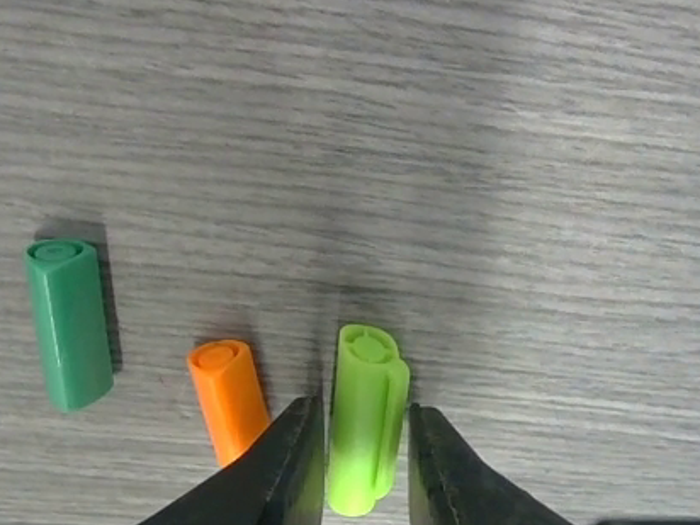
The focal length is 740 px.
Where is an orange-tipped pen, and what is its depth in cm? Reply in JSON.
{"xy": [223, 364], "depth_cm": 13.7}
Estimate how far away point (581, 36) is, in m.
0.119
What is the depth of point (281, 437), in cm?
11.6
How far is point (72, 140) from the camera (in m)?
0.122
